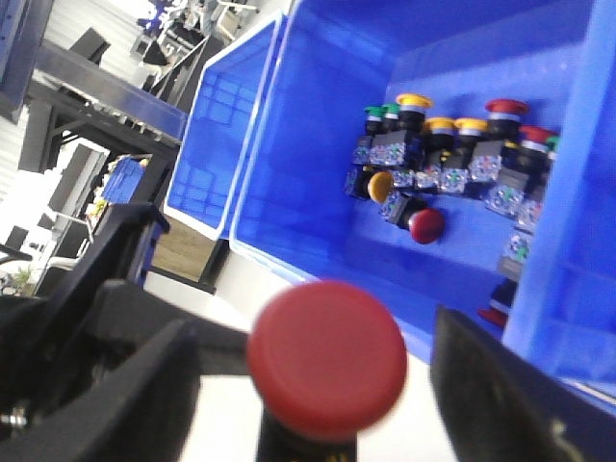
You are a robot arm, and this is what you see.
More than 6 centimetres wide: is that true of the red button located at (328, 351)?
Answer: no
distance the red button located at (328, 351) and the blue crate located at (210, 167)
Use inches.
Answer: 35.6 inches
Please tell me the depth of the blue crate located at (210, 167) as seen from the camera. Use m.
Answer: 0.980 metres
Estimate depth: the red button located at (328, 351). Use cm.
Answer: 10.8 centimetres
